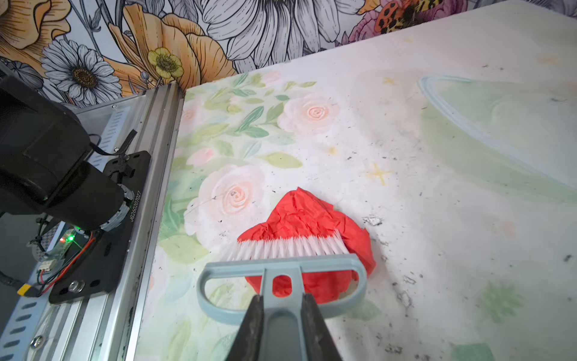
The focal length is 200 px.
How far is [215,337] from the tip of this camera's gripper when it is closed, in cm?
12.3

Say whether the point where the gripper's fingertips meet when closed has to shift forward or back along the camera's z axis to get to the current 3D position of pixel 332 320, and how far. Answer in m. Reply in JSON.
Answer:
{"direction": "forward", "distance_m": 0.075}

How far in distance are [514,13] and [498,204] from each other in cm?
42.9

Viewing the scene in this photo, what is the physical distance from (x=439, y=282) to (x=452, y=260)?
0.024 m

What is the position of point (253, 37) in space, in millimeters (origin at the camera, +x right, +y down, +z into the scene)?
(-61, -298, 418)

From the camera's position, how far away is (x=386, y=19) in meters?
0.439

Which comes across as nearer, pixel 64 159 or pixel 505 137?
pixel 64 159

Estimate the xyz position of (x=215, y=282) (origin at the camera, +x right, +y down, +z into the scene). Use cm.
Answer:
(-6.7, 8.5, 20.3)

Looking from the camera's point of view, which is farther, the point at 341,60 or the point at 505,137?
the point at 341,60

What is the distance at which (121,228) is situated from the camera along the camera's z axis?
24.9cm

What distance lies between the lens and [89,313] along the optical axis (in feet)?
0.683

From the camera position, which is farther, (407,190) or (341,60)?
(341,60)

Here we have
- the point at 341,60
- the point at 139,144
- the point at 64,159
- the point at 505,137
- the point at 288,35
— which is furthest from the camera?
the point at 288,35

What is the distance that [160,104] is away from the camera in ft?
1.349

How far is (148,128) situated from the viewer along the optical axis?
37.3cm

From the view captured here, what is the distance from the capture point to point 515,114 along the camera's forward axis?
0.253 m

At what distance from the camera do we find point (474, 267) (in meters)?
0.173

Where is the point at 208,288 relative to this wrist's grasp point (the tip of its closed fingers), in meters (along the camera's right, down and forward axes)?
(-0.073, 0.040, 0.107)

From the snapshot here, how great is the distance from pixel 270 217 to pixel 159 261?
0.137 meters

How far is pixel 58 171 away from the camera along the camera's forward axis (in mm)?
188

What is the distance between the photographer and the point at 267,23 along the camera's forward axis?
1.330 feet

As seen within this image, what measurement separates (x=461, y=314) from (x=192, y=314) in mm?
229

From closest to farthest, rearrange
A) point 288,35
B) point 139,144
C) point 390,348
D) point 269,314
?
point 269,314, point 390,348, point 139,144, point 288,35

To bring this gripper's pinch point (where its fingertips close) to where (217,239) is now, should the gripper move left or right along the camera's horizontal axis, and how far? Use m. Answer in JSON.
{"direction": "left", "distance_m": 0.073}

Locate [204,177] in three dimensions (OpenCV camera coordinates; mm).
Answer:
(-110, -17, 283)

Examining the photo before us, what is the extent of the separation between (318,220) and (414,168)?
13.5 centimetres

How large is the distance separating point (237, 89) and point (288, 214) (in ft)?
0.978
